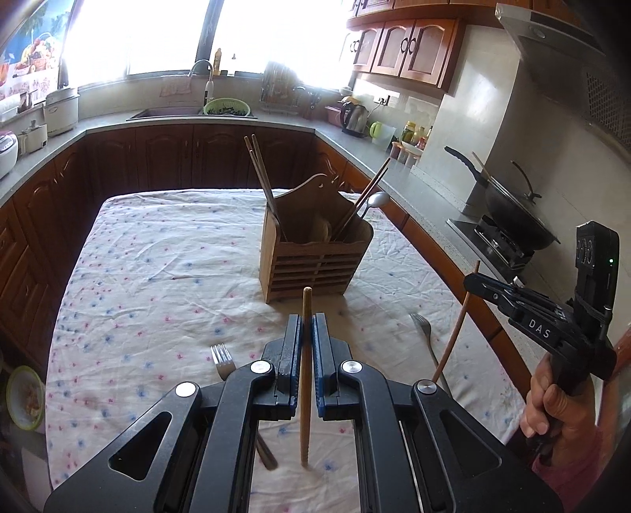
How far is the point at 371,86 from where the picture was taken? About 1589 mm from the camera.
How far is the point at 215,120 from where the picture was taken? About 1134 mm from the camera.
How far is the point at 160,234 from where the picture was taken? About 428 mm from the camera.
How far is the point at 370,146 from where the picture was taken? About 1298 mm from the camera.
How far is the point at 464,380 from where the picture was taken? About 322 mm from the camera.
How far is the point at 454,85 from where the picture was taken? About 720 mm from the camera.
